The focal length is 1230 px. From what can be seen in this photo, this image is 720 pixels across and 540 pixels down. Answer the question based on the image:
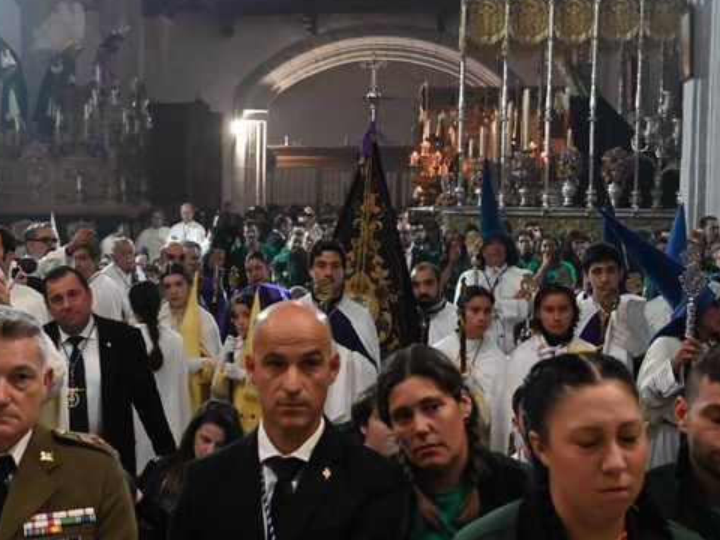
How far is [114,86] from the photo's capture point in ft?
72.0

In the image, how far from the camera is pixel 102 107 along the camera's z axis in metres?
21.2

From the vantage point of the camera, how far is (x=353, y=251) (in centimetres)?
606

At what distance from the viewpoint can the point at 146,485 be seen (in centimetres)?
461

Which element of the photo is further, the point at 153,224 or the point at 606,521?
the point at 153,224

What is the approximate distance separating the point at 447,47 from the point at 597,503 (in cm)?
2829

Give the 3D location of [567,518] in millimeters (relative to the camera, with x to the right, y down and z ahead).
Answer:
(371, 452, 2312)

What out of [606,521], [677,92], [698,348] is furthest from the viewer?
[677,92]

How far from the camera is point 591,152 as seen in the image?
16147 millimetres

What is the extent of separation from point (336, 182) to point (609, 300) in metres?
25.8

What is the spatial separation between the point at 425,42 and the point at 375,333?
24789 mm

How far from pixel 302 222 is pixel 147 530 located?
1376 cm

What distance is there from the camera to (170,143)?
88.7 feet

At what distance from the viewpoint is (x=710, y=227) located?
13.1 m

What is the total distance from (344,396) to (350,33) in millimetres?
25075

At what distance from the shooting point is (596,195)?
1681 cm

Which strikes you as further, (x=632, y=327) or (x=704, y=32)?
(x=704, y=32)

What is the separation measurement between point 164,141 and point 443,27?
7.29 m

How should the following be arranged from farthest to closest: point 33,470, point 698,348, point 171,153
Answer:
1. point 171,153
2. point 698,348
3. point 33,470

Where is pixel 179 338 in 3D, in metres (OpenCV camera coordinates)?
(-0.97, 0.37, 6.57)

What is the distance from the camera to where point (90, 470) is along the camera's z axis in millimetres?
2880

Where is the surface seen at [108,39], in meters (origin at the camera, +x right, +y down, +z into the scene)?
(-4.65, -4.28, 22.49)

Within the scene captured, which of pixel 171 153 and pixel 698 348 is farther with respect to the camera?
pixel 171 153
